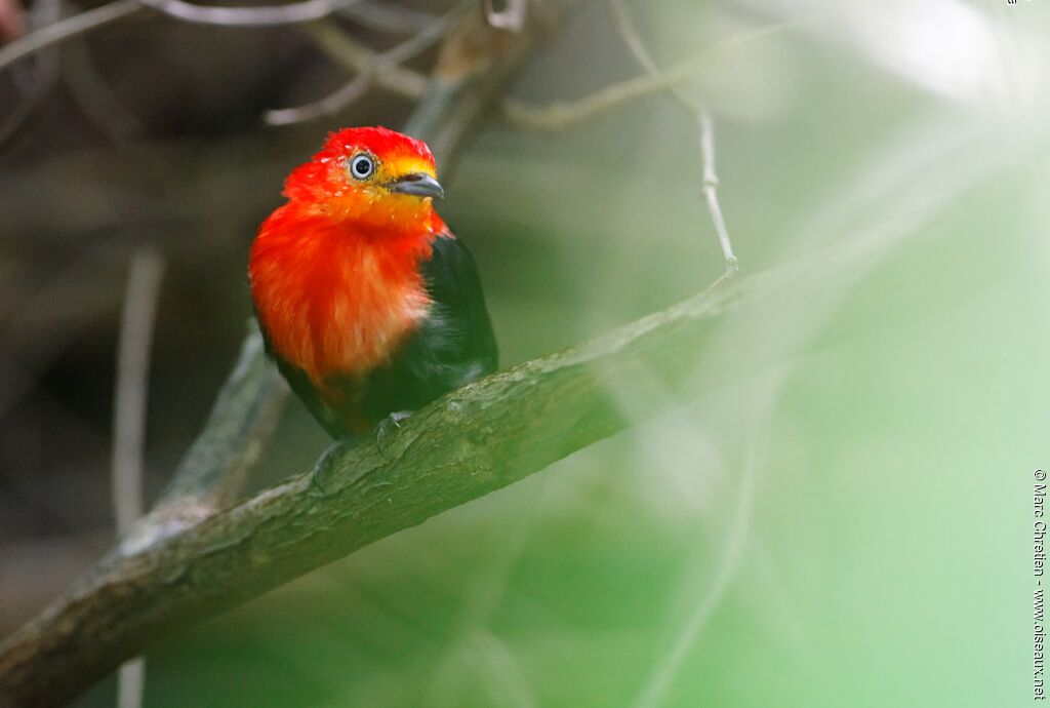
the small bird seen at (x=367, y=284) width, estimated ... 5.2 centimetres
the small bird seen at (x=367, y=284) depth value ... 34.2 centimetres
